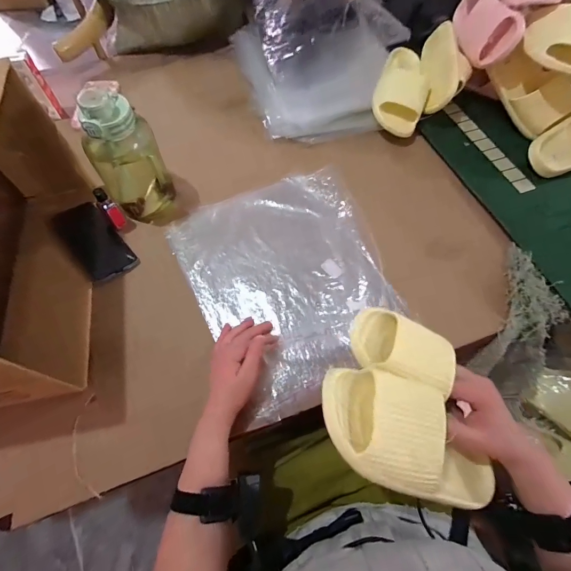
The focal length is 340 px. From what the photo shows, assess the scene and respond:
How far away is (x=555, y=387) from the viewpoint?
690 mm

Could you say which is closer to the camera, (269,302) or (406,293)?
(269,302)

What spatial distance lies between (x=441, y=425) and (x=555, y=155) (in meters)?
0.69

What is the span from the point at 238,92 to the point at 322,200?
642 millimetres

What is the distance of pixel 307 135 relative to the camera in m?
0.75

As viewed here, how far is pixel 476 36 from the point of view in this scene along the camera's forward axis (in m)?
0.75

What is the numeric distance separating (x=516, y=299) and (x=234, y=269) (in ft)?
1.59

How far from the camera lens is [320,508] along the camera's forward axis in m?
0.58

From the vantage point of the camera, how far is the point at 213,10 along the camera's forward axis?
2.926 feet

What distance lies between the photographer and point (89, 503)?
1.04 m

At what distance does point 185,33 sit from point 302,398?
0.99 m

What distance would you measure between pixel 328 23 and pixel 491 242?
55.4 cm

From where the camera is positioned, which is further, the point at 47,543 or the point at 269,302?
the point at 47,543

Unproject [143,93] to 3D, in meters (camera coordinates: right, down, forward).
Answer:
(-0.416, -0.563, 0.993)

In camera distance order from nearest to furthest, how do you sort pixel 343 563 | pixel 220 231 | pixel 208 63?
pixel 343 563, pixel 220 231, pixel 208 63

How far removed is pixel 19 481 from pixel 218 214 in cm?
51.1

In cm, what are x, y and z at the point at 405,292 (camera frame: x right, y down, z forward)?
(27.4, 1.5, 77.5)

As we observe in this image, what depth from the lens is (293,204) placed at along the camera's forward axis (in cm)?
65.8

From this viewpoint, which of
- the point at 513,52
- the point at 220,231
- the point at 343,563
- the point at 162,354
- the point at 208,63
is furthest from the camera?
the point at 208,63

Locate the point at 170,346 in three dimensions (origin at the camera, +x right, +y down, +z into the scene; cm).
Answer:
(-18.9, 10.0, 55.8)

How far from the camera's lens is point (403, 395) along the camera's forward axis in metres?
0.36

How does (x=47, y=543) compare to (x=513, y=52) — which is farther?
(x=47, y=543)

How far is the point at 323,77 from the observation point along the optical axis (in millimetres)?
732
